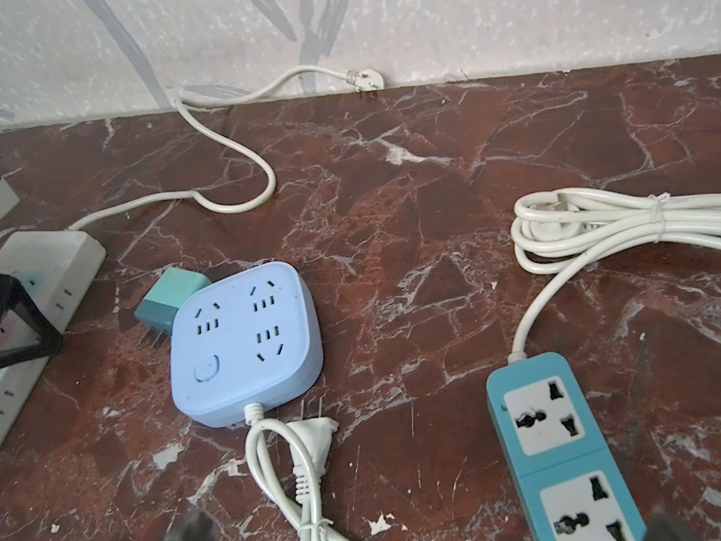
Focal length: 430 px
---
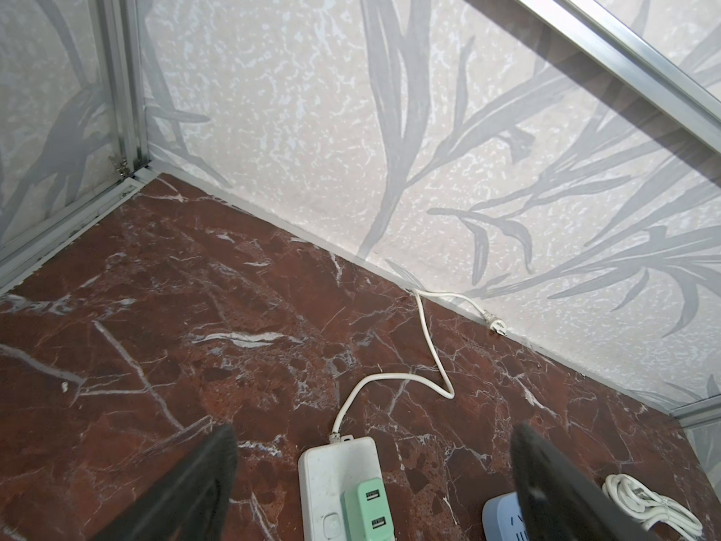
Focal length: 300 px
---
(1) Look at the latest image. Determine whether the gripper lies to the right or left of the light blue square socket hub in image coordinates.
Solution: left
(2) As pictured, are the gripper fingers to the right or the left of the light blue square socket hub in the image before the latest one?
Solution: right
